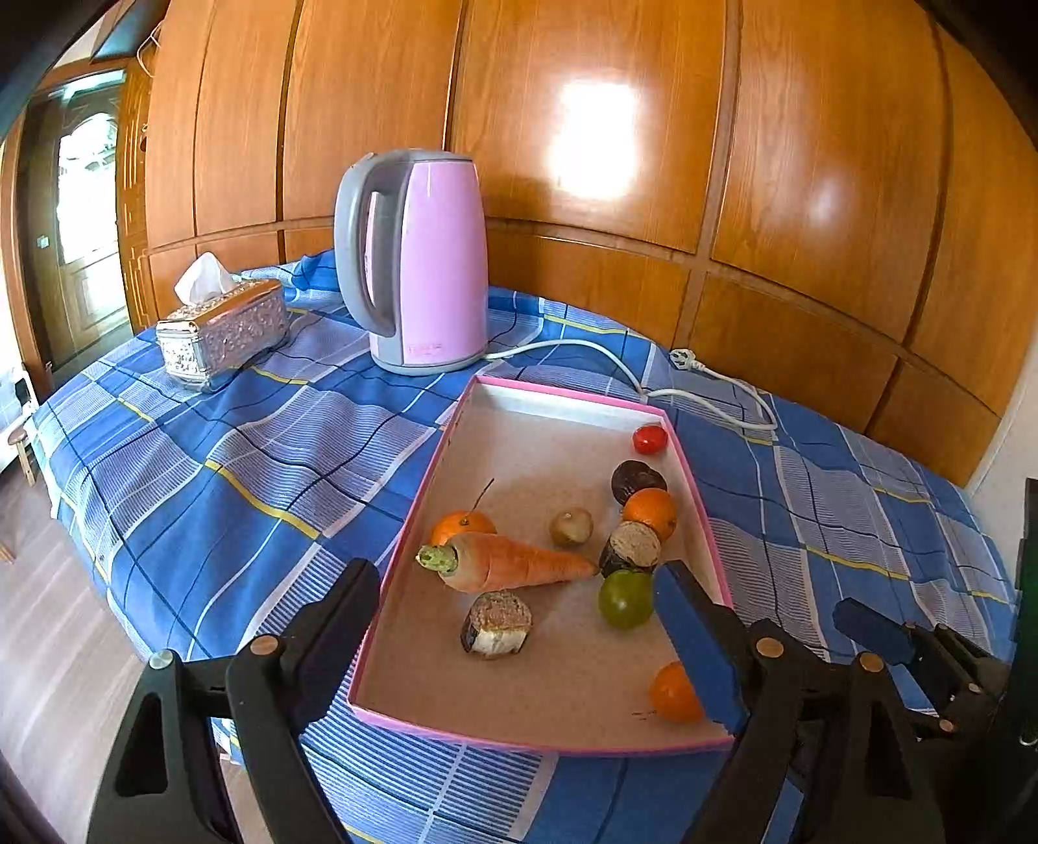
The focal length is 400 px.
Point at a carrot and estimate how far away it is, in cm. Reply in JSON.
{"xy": [470, 561], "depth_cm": 17.3}
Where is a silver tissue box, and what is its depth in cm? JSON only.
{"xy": [207, 341], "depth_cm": 34.6}
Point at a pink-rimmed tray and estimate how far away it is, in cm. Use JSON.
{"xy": [575, 690], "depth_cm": 17.4}
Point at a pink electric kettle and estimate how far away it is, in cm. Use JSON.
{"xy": [409, 209], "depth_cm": 31.4}
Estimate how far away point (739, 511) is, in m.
0.303
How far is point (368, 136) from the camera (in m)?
0.466
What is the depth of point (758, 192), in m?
0.371
